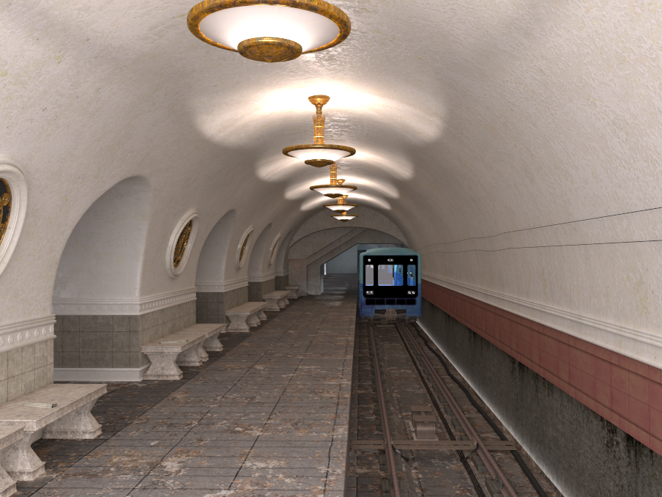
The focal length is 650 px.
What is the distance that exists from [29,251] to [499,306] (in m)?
7.19

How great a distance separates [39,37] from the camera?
459 centimetres

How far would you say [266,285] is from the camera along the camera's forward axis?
22649 mm

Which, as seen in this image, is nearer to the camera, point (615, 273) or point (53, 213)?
point (615, 273)

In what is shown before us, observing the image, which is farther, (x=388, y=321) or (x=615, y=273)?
(x=388, y=321)

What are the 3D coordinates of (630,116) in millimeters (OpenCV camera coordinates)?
(2023, -889, 4359)

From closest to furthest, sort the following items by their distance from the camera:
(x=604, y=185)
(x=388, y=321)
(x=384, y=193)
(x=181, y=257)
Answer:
(x=604, y=185) < (x=181, y=257) < (x=384, y=193) < (x=388, y=321)

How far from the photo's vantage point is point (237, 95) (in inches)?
316

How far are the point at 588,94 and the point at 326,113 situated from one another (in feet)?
18.7

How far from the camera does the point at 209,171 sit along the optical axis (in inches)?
415

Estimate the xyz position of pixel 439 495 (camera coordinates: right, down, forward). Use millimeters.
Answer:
(1343, 3071, 8049)

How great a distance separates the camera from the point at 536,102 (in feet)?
18.2

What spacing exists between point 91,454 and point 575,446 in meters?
5.13

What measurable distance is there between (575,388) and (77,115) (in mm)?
5711

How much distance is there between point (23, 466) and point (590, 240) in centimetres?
540

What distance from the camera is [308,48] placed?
4.13 m

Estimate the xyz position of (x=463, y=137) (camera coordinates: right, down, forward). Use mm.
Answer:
(1687, -1415, 8259)

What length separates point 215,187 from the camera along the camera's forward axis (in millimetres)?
11621

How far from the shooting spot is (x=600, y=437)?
6.51m

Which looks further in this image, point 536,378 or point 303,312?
point 303,312

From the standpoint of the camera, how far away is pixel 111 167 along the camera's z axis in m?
7.26

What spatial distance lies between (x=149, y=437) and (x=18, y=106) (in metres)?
3.46

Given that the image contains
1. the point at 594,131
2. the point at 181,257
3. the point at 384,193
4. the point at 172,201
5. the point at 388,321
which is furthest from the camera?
the point at 388,321
